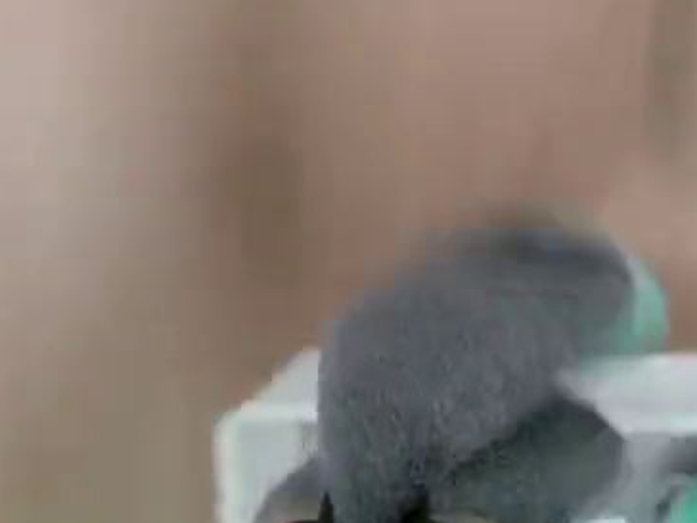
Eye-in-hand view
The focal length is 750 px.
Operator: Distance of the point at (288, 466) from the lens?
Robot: 314mm
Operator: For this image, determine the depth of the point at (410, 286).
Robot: 161mm
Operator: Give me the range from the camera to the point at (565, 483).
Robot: 151mm
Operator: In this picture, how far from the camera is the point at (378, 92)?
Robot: 353mm
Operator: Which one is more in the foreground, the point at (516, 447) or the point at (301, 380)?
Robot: the point at (516, 447)
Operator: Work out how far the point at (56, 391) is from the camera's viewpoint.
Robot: 423mm
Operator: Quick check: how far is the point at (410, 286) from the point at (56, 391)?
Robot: 319mm
